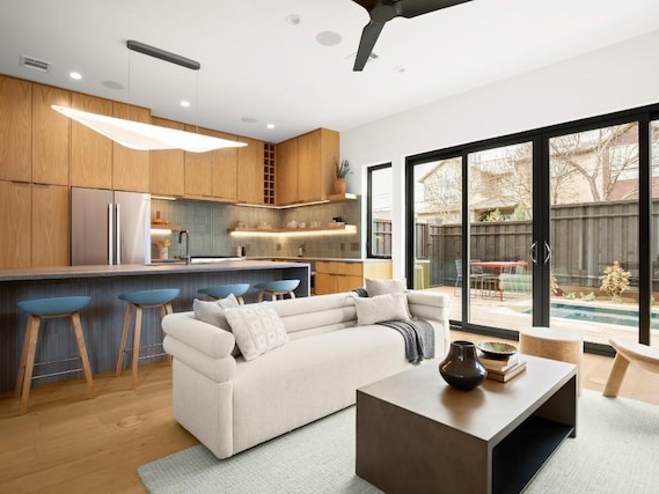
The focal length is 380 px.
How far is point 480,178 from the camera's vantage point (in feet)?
16.1

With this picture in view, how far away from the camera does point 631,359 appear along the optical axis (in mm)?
2484

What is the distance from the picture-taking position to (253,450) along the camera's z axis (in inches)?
82.3

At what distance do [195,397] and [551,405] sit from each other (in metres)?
2.10

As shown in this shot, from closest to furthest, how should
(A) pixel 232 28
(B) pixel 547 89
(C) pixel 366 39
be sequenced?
(C) pixel 366 39 → (A) pixel 232 28 → (B) pixel 547 89

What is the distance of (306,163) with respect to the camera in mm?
6649

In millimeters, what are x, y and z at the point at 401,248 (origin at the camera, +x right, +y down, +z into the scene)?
(1063, 18, 5616)

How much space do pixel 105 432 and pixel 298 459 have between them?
124 centimetres

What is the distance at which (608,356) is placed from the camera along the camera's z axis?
3814 millimetres

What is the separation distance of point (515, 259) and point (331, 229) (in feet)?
9.63

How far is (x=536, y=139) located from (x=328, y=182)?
3213mm

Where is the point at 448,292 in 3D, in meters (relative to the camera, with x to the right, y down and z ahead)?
(1.65, 0.63, 5.24)

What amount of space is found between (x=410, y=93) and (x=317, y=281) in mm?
3160

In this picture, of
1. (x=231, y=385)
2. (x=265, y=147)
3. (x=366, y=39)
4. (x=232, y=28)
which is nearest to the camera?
(x=231, y=385)

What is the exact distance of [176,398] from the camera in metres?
2.38

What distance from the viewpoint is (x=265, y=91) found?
4.83 m

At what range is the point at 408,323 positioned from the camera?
3.18 m

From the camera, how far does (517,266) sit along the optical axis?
4563 millimetres

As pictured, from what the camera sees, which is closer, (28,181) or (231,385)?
(231,385)

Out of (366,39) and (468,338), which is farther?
(468,338)

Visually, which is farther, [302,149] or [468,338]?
[302,149]

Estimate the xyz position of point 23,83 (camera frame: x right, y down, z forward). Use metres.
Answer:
(-3.59, -1.92, 4.46)

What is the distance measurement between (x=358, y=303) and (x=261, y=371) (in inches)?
51.6
